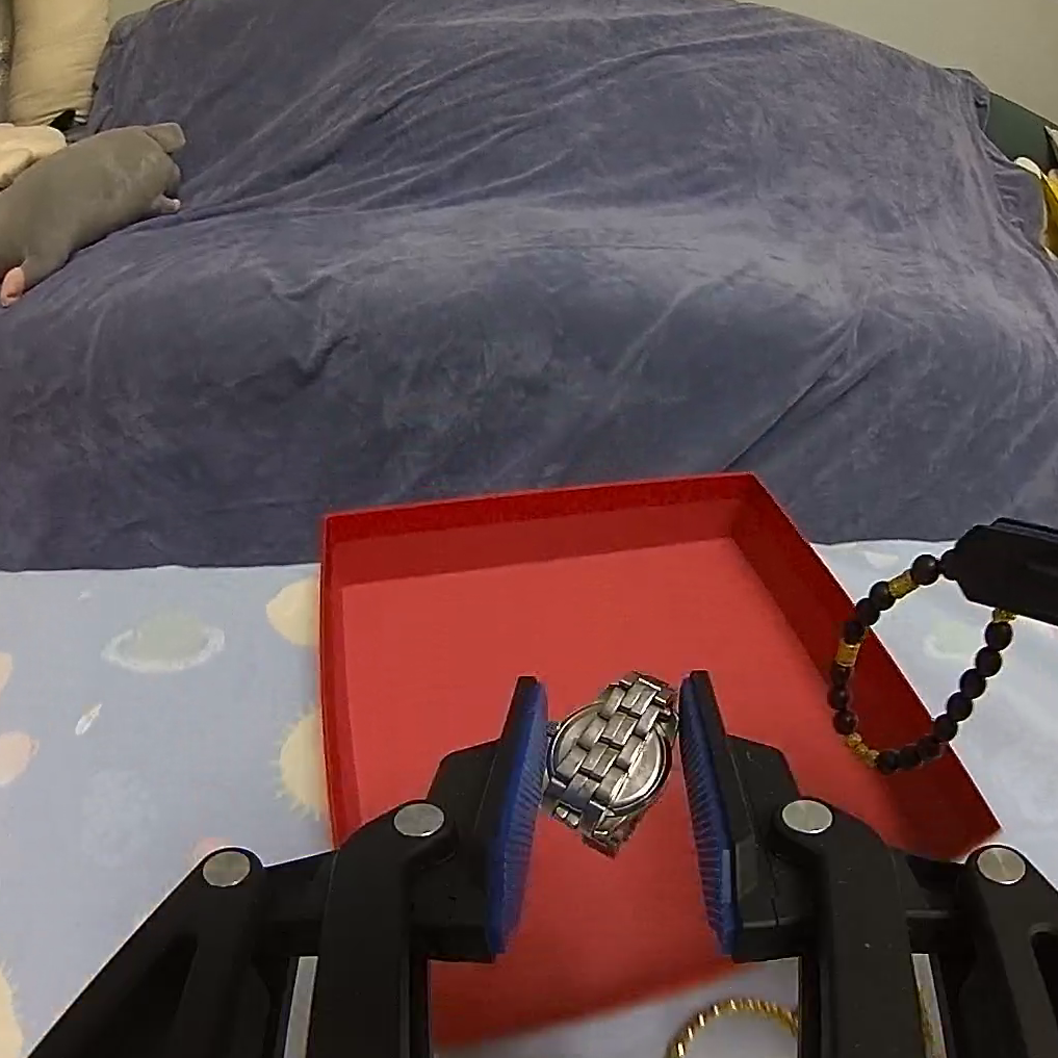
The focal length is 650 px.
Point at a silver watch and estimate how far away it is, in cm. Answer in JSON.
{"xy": [612, 751], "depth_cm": 11.5}
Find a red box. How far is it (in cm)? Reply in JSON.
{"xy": [576, 587], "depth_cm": 34.9}
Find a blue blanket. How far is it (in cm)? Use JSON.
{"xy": [496, 226], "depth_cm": 80.3}
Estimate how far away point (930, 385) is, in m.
0.853
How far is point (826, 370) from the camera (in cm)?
81.6
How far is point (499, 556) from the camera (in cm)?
34.5
